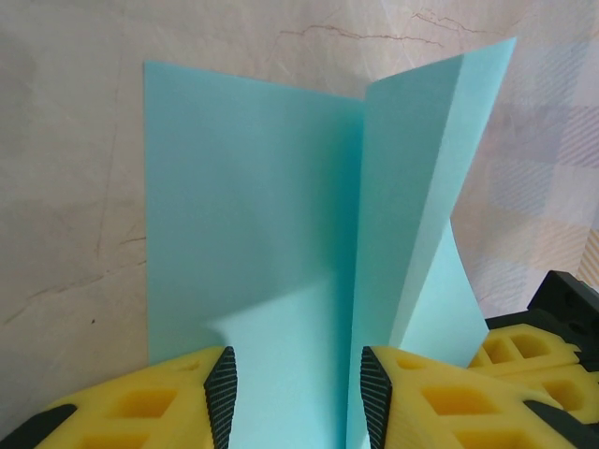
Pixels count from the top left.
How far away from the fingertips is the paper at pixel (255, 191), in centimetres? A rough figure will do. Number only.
4
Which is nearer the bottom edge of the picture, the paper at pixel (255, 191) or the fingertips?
the fingertips
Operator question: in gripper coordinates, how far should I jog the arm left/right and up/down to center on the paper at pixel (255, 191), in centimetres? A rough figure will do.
1 left, 4 up
